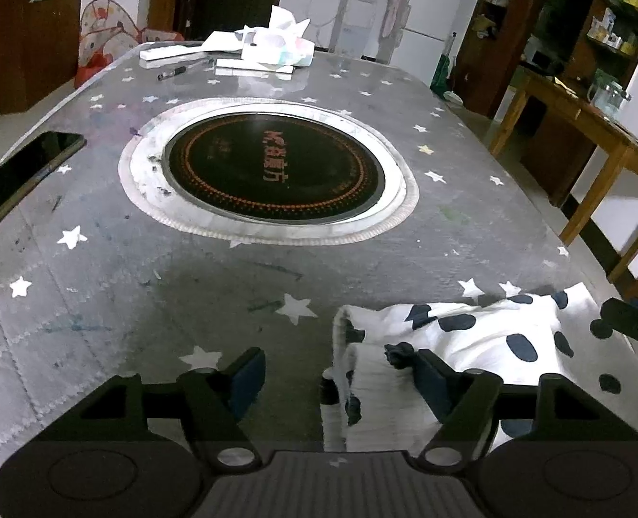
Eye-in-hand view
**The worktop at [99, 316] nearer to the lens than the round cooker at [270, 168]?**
yes

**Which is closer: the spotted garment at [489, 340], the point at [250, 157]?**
the spotted garment at [489, 340]

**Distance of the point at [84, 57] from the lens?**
217.9 cm

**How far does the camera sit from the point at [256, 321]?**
21.2 cm

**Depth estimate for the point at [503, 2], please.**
256.7 cm

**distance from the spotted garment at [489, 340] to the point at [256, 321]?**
13.6 cm

